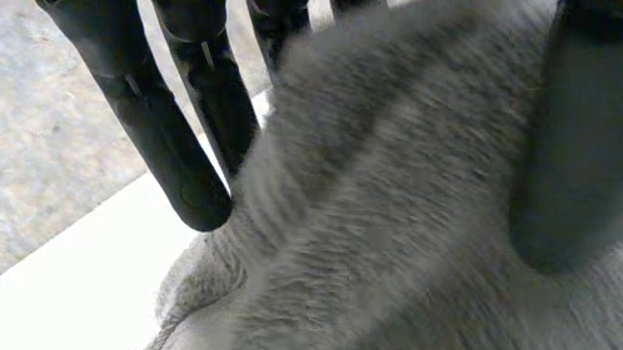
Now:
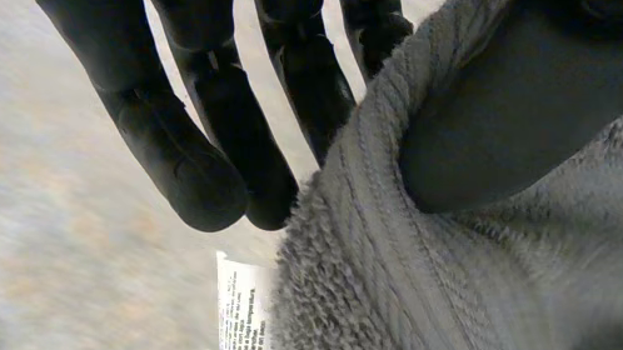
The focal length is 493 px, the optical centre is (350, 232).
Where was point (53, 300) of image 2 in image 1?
out of view
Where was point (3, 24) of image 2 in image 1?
out of view
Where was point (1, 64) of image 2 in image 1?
out of view
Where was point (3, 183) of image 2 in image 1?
out of view
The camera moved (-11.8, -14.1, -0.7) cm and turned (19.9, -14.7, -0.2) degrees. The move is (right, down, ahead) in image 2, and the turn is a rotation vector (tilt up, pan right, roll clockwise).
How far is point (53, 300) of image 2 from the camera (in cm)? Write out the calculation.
Same point in image 1: out of view, so can't triangulate
Depth ≈ 57.2 cm
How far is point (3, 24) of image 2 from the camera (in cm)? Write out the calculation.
Same point in image 1: out of view, so can't triangulate
Depth ≈ 57.3 cm
